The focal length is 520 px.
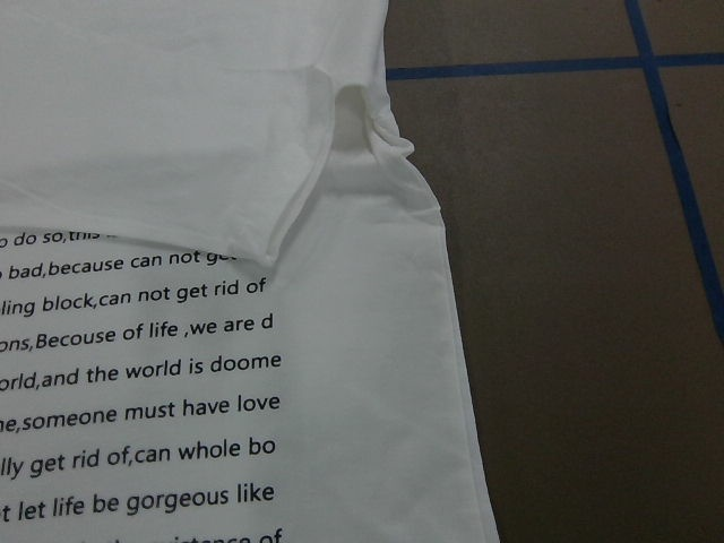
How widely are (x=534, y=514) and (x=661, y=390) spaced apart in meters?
0.095

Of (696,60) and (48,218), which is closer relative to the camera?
(48,218)

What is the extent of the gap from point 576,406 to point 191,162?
0.891ft

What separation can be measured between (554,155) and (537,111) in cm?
3.6

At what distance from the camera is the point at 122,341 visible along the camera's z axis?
29.9cm

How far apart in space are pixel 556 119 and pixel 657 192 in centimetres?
7.9

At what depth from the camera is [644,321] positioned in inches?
11.54

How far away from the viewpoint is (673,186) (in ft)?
1.065

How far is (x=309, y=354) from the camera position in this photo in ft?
0.960

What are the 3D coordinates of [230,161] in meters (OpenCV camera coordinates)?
(-0.086, -0.070, 0.336)

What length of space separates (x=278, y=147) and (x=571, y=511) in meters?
0.267

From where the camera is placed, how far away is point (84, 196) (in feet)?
1.090

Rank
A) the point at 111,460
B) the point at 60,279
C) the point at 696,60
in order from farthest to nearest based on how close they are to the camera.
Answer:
the point at 696,60 → the point at 60,279 → the point at 111,460

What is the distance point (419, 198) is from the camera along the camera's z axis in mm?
322

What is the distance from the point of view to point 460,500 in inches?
10.31

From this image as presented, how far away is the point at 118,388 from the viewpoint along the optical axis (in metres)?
0.289

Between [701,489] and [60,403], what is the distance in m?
0.339

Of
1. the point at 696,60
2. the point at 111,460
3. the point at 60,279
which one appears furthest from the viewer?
the point at 696,60

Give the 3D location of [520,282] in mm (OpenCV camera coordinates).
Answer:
(92, 7, 305)

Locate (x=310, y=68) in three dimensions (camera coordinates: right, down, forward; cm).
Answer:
(-3.6, -13.8, 35.7)

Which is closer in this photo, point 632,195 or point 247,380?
point 247,380

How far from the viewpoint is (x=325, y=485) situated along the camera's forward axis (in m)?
0.267

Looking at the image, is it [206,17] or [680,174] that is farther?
[206,17]
